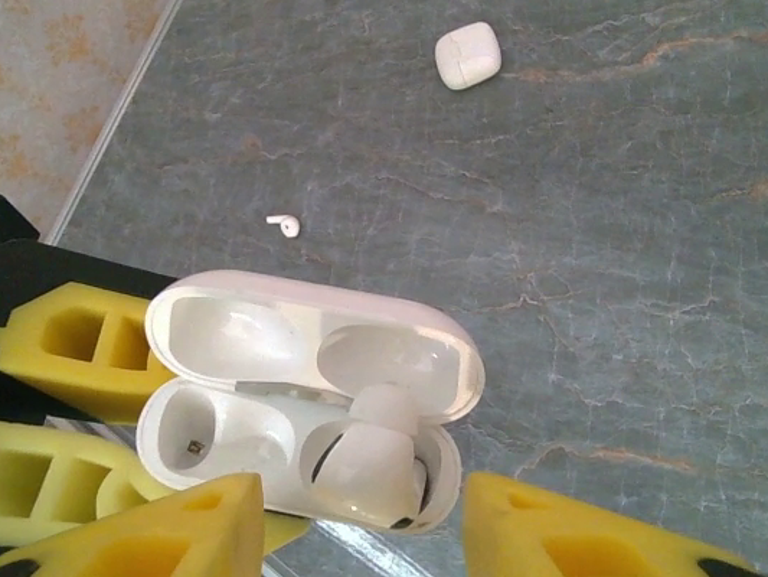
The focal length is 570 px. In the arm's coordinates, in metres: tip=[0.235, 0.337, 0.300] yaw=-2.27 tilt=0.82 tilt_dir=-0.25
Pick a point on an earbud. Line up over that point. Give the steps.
Earbud: pixel (371, 475)
Going straight down, the gripper lands at: (363, 498)
Error right in the image: about 0.002 m
Error up in the image: about 0.004 m
Image right, in the arm's axes = (cos(yaw), sin(yaw)) = (cos(-2.27), sin(-2.27)) = (-0.644, -0.765)
Image up, in the arm's axes = (-sin(yaw), cos(yaw)) = (0.765, -0.644)
Move = error right * image right + error up * image up = 0.002 * (-0.644, -0.765) + 0.004 * (0.765, -0.644) = (0.002, -0.004) m
Goal = tip + move = (0.235, 0.337) + (0.002, -0.004) = (0.237, 0.333) m
Distance to move = sqrt(0.002^2 + (-0.004)^2) = 0.004 m
Lined up before moving (within 0.02 m)? 0.004 < 0.02, so yes
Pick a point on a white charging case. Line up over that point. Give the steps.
White charging case: pixel (271, 355)
Going straight down, the gripper lands at: (363, 498)
Error right in the image: about -0.016 m
Error up in the image: about 0.024 m
Image right, in the arm's axes = (cos(yaw), sin(yaw)) = (cos(-2.27), sin(-2.27)) = (-0.644, -0.765)
Image up, in the arm's axes = (-sin(yaw), cos(yaw)) = (0.765, -0.644)
Move = error right * image right + error up * image up = -0.016 * (-0.644, -0.765) + 0.024 * (0.765, -0.644) = (0.029, -0.003) m
Goal = tip + move = (0.235, 0.337) + (0.029, -0.003) = (0.264, 0.334) m
Distance to move = sqrt(0.029^2 + (-0.003)^2) = 0.029 m
Lined up before moving (within 0.02 m)? 0.029 >= 0.02, so no
